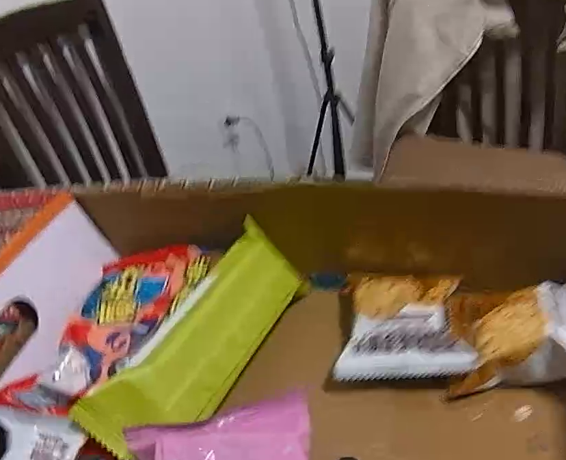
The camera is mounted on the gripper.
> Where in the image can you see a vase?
can't see any vase
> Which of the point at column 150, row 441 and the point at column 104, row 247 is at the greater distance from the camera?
the point at column 104, row 247
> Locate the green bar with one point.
column 200, row 353
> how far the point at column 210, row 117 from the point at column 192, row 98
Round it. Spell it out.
ten centimetres
